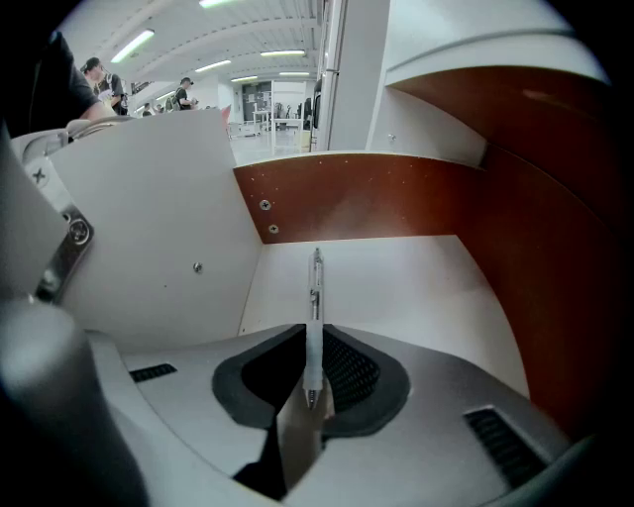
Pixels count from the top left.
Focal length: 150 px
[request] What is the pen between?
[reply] The gripper's two dark jaw pads
[request] Give me the range from the camera to the point at x=316, y=165.
[reply] 0.117 m
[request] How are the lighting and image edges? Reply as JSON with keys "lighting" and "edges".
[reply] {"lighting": "bright overhead indoor lights", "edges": "dark corners with wide-angle distortion"}
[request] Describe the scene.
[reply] A gripper with dark pads is lined up with a pen over a white surface, enclosed by white and reddish-brown panels. Beyond the panels is a bright indoor space with ceiling lights, and a few people in dark clothes and caps are at the upper left.
